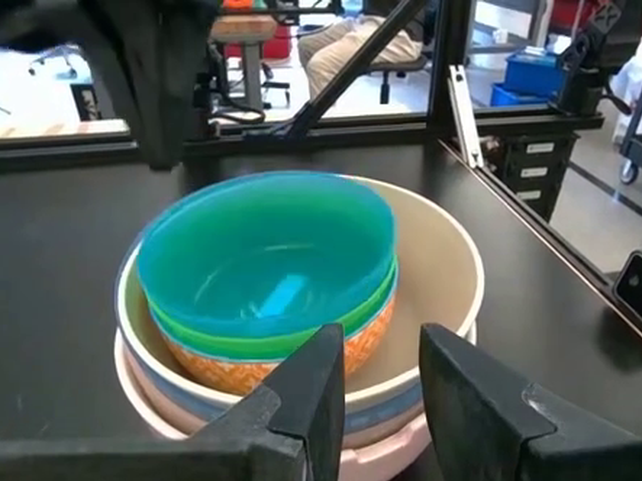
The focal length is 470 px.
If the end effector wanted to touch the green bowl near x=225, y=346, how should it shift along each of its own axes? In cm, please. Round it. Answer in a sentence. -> In the tool frame, the green bowl near x=225, y=346 is offset from the fingertips by 5 cm left, 3 cm down and 6 cm forward.
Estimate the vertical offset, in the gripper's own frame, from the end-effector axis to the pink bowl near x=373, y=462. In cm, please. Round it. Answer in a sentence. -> The up/down move of the end effector in its own frame that lines it up with the pink bowl near x=373, y=462 is 8 cm down.
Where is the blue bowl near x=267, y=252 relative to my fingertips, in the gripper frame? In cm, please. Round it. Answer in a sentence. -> Using the gripper's own axes, the move from the fingertips to the blue bowl near x=267, y=252 is 5 cm left, 3 cm down and 16 cm forward.
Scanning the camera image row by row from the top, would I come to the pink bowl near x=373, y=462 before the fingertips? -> No.
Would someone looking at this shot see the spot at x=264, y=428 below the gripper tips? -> Yes.
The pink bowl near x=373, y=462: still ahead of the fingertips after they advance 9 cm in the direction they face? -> no
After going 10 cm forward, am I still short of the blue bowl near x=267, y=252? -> yes
